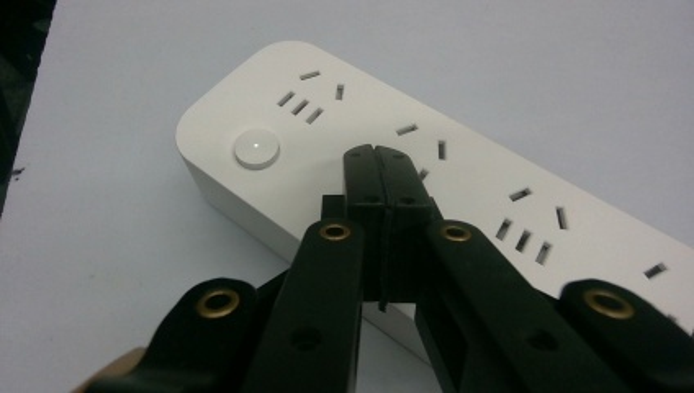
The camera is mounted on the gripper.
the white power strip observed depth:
4.4 inches
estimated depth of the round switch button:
4.4 inches
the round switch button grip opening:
0.5 inches
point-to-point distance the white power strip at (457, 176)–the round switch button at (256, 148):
2.5 inches
